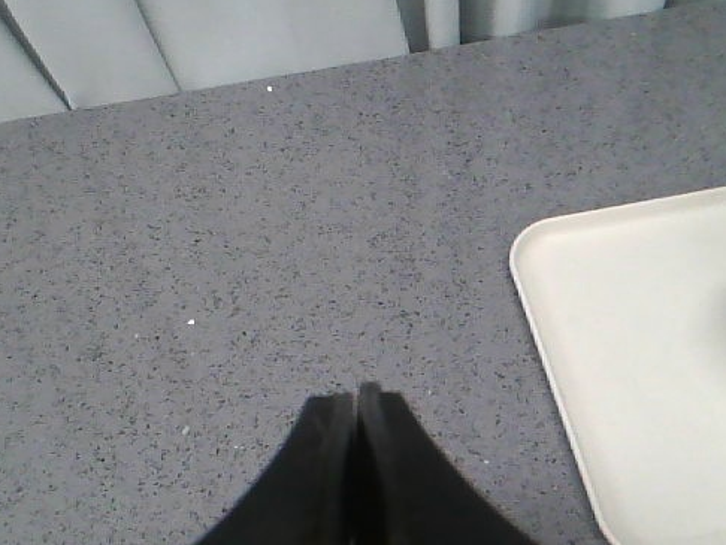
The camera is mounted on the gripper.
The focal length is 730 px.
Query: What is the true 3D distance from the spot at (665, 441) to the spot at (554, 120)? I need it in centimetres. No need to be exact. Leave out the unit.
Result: 25
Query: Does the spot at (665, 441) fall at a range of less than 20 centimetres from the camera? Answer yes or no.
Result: No
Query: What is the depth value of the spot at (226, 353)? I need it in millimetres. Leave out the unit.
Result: 453
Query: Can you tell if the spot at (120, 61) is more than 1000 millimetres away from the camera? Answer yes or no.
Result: No
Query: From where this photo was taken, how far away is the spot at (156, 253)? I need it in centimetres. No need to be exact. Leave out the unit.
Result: 51
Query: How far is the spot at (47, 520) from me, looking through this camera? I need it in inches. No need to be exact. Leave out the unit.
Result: 16
